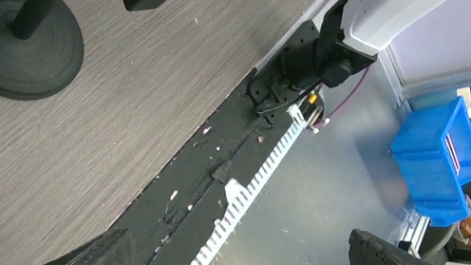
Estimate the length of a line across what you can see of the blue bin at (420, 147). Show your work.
True size ≈ 24.9 cm
Opposite edges: (422, 110), (458, 220)
Size in pixels = sqrt((458 - 422)^2 + (220 - 110)^2) = 116 px
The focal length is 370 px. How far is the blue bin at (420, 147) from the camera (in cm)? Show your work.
Depth = focal length * true size / size in pixels = 370 * 24.9 / 116 = 79.4 cm
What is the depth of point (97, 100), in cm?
38.2
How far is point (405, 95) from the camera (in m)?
0.831
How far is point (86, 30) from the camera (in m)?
0.376
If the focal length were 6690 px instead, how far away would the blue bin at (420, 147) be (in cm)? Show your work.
Depth = focal length * true size / size in pixels = 6690 * 24.9 / 116 = 1436.0 cm
